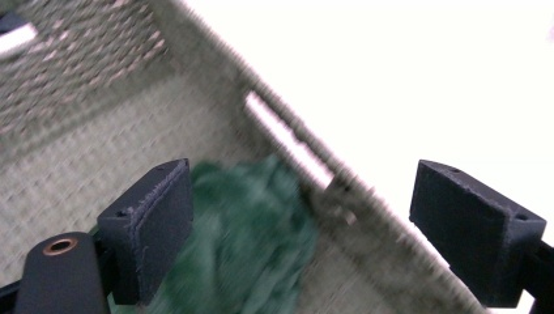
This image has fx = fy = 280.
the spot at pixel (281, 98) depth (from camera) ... 16 centimeters
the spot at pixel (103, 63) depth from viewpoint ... 27 centimeters
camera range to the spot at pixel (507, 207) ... 6 centimeters
